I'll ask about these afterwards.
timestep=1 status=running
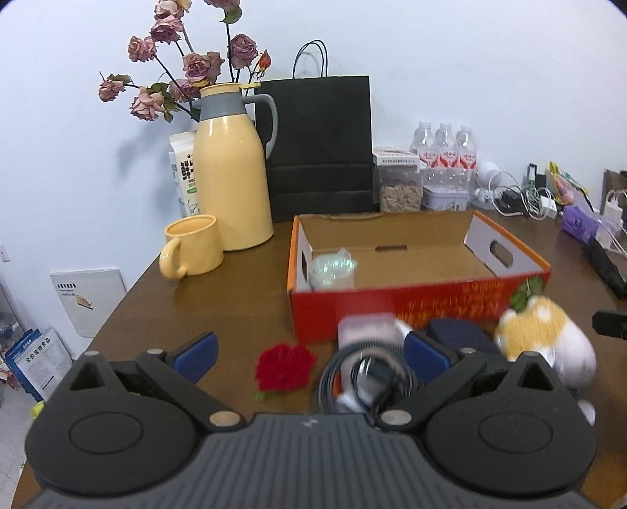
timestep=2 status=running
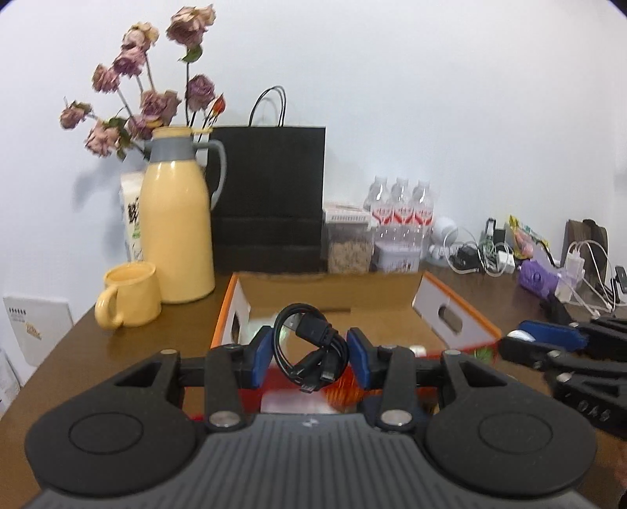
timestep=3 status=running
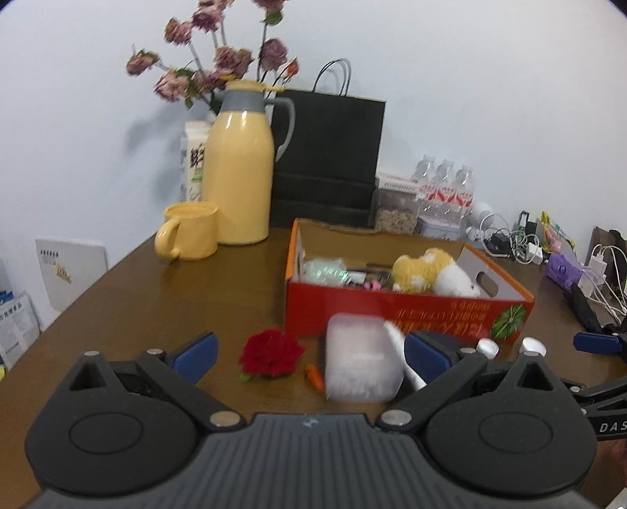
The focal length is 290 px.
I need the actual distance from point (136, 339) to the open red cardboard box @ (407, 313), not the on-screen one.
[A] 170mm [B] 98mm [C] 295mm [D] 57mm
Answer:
C
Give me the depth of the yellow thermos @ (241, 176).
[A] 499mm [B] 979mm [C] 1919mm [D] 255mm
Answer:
A
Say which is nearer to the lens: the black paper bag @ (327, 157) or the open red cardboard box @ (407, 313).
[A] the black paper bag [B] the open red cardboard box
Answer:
B
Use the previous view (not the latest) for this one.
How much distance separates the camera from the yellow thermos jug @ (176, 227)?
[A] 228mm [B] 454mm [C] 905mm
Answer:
B
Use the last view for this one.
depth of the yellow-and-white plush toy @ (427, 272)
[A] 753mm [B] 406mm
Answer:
B
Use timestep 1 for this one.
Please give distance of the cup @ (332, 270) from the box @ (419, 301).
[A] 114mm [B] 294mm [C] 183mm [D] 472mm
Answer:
A
